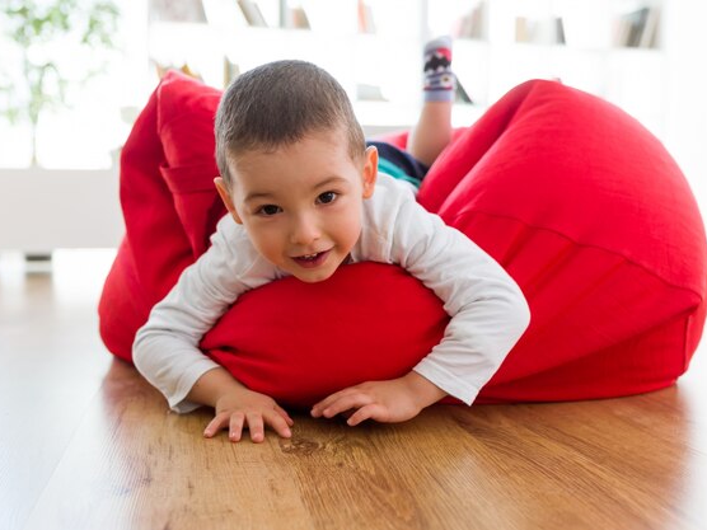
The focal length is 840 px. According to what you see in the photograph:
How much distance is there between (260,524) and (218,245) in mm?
571

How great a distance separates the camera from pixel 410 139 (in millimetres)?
2109

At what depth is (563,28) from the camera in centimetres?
448

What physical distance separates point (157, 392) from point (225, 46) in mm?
2920

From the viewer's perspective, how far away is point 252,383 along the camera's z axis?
128 cm

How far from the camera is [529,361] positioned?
133cm

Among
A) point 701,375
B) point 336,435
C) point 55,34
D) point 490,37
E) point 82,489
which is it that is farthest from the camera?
point 490,37

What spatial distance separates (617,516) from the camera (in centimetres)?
89

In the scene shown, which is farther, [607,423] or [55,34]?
[55,34]

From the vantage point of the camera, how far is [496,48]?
446cm

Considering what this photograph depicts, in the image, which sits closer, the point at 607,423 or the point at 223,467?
the point at 223,467

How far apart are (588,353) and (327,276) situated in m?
0.47

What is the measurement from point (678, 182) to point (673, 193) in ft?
0.19

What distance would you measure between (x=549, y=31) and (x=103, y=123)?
238 centimetres

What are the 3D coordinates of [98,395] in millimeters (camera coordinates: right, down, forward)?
(-443, 227, 1459)

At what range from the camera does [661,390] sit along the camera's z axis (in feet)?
4.91

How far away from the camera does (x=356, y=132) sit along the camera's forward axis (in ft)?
3.81

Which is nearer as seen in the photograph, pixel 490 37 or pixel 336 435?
pixel 336 435

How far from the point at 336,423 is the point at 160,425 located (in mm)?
263

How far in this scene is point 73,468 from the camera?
1.06 metres

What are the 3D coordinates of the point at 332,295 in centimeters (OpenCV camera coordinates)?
(-3, 5, 126)

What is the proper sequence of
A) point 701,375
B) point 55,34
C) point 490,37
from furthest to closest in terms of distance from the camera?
point 490,37, point 55,34, point 701,375

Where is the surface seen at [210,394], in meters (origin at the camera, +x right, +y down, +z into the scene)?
(-0.22, 0.20, 1.28)
